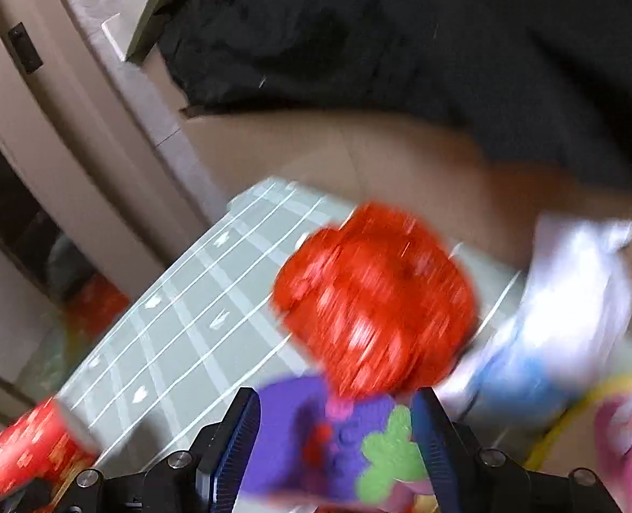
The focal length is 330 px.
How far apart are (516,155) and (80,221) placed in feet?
2.423

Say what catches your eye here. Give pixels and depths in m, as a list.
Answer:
- green flower (392, 459): 0.099 m

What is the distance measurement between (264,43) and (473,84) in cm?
16.4

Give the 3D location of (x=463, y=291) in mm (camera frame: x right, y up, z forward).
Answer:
(69, -15, 144)

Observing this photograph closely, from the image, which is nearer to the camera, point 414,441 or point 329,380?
point 414,441

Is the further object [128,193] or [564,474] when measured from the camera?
[128,193]

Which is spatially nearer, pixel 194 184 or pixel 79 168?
pixel 79 168

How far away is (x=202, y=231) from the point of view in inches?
28.72

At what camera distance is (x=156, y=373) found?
24.4cm

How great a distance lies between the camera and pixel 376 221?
16.6 centimetres

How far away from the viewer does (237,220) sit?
35.8cm

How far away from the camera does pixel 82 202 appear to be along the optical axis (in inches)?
22.01

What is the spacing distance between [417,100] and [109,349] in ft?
1.165

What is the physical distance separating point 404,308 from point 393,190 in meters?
0.126

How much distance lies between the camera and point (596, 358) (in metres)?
0.083

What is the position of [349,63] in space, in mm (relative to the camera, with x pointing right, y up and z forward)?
(16, 103, 153)

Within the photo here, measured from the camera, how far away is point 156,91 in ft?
1.796

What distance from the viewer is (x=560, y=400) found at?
3.89 inches
